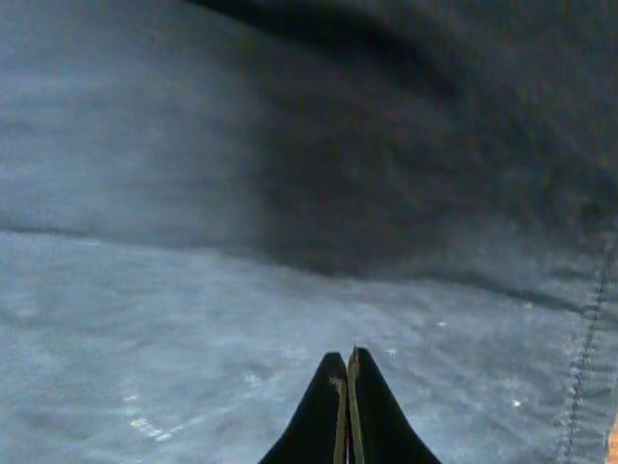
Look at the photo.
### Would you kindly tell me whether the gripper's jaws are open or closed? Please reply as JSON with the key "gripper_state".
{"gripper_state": "closed"}

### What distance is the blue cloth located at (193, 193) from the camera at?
Looks like 129 millimetres.

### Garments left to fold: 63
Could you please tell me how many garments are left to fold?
63 garments

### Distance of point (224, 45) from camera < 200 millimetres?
yes

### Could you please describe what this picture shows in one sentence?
The picture shows a close-up of dark blue-grey fabric with creases, a shadow and small pale specks, with a dark pointed gripper at the bottom.

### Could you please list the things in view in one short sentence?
A dark blue-grey piece of fabric with a stitched seam, the dark tips of a gripper, and a bit of something orange at the edge are in view.

